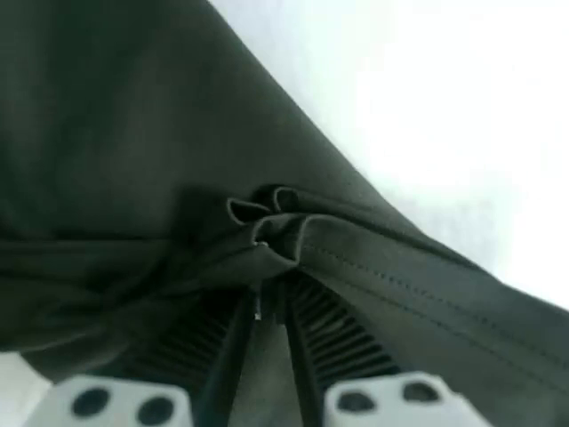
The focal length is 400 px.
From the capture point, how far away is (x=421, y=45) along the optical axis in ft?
0.40

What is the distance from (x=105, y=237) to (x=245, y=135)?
0.05 m

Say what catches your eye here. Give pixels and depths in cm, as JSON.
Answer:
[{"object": "black shirt", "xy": [134, 116], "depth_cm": 11.7}]

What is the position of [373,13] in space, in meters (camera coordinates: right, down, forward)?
(0.024, -0.059, 0.119)

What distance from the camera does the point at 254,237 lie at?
0.390 ft

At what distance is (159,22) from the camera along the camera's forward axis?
0.370 feet

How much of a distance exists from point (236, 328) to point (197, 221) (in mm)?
40

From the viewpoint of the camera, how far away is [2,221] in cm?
11.8

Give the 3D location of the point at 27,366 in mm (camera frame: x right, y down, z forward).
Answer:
(-85, 48, 127)

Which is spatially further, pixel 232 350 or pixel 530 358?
pixel 530 358

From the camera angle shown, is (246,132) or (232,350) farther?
(246,132)

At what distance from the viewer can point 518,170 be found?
131mm

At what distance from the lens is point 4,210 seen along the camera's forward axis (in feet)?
0.39

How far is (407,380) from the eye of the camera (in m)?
0.08

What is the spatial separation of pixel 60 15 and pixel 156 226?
0.210ft

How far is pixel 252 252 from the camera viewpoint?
0.12 metres

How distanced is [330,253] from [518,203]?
0.06 meters

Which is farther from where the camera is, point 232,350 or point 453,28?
point 453,28
